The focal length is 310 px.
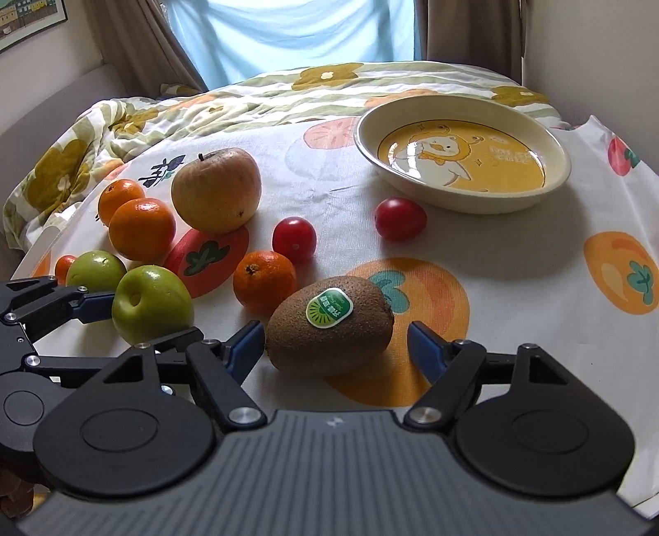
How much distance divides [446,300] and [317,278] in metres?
0.082

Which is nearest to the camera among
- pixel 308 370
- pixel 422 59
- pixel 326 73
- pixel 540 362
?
pixel 540 362

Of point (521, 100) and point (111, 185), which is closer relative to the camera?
point (111, 185)

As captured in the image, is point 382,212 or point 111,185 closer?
point 382,212

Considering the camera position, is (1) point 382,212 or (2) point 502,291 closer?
(2) point 502,291

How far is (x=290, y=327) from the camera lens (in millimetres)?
126

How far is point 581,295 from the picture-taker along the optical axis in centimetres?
15.3

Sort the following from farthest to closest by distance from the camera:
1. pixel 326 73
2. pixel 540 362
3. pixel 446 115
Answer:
pixel 326 73, pixel 446 115, pixel 540 362

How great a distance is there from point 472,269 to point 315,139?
0.751 ft

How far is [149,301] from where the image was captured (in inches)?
5.81

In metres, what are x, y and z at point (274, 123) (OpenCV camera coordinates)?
(-0.173, -0.391, 0.842)

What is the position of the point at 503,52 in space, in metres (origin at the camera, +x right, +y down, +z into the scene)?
(0.803, -0.959, 1.051)

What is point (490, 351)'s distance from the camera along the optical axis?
0.479ft

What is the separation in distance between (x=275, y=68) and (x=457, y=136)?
1.490 meters

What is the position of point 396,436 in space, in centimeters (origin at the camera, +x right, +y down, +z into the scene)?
(1.2, 3.5, 5.1)

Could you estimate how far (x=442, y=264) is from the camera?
0.624ft

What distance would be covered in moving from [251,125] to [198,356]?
935 mm

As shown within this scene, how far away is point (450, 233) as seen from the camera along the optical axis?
205mm

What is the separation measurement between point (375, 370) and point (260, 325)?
65 mm

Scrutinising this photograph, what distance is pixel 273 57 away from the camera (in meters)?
1.365

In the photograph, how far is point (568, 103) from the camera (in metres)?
0.783

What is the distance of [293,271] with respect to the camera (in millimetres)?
179

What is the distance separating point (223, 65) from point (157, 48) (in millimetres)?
425
